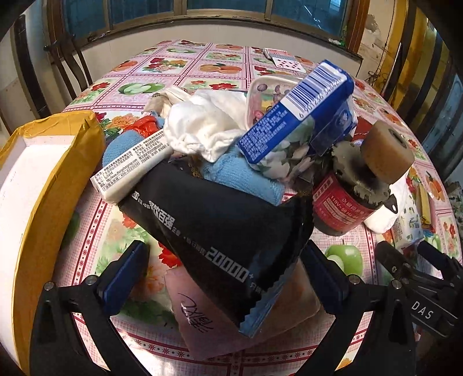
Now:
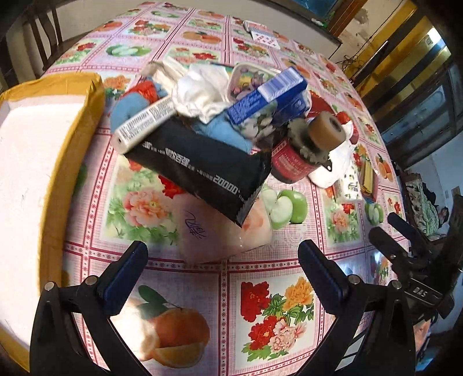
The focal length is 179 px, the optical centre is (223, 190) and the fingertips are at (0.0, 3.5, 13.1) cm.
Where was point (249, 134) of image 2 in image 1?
[277, 174]
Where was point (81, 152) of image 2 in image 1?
[74, 198]
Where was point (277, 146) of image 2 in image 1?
[319, 186]
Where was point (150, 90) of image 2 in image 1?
[149, 126]
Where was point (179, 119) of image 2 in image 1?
[182, 159]
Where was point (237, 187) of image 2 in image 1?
[248, 269]
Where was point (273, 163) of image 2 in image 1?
[317, 212]
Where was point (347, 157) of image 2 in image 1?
[405, 185]
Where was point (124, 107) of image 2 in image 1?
[115, 147]
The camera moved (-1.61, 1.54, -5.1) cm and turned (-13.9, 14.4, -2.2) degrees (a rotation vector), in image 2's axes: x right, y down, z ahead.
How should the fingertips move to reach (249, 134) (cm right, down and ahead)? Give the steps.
Match in image 1: (277, 174)
Lens distortion: small
Corrected for the turn = (277, 174) rotated by (13.9, -14.4, 2.2) degrees = (233, 131)
Shift in x = 233 - 249 = -16 px
Pixels from centre = 233 - 223 = 10 px
Depth = (focal length * move right - pixels from centre * move ahead) / shift = (179 * (-1.61) - 10 * (-5.1)) / (-16) = (-288.19 - (-51)) / (-16) = -237.19 / (-16) = 14.8 cm
Right of the camera ≈ 2.2 cm
Down from the camera ≈ -4.9 cm
Offset = (right, down, depth) - fingertips = (2.2, -4.9, 14.8) - (0.0, 3.5, 13.1) = (2.2, -8.4, 1.7) cm
Between the fingers? no
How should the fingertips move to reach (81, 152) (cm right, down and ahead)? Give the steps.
Match in image 1: (74, 198)
Lens distortion: too large to triangulate
Depth by eye ≈ 12.2 cm
Right of the camera ≈ -12.9 cm
Down from the camera ≈ -3.5 cm
Offset = (right, down, depth) - fingertips = (-12.9, -3.5, 12.2) - (0.0, 3.5, 13.1) = (-12.9, -7.0, -0.9) cm
Between the fingers? no
